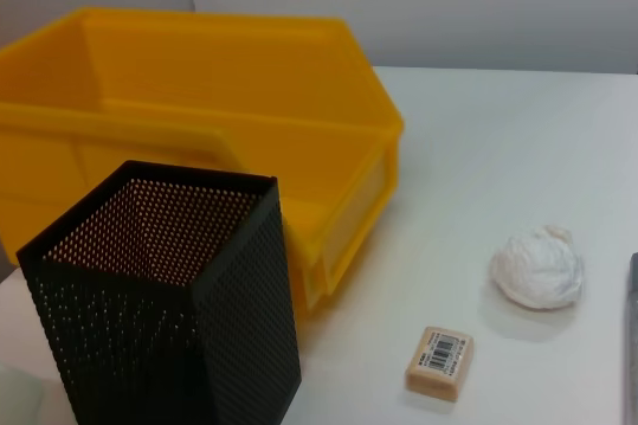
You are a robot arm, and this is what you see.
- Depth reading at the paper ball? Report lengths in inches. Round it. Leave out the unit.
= 14
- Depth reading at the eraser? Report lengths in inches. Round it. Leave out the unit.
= 13
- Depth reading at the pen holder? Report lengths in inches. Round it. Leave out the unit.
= 9
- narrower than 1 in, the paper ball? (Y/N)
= N
